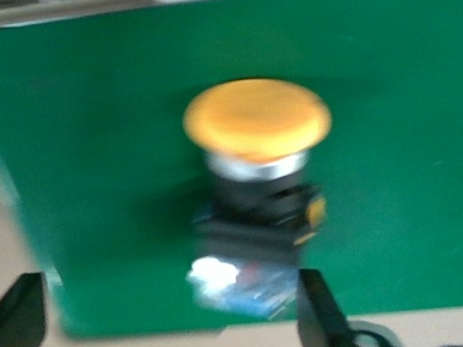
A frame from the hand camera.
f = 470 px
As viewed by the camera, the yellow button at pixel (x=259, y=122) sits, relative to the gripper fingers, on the right.
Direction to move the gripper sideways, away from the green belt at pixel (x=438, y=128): left.
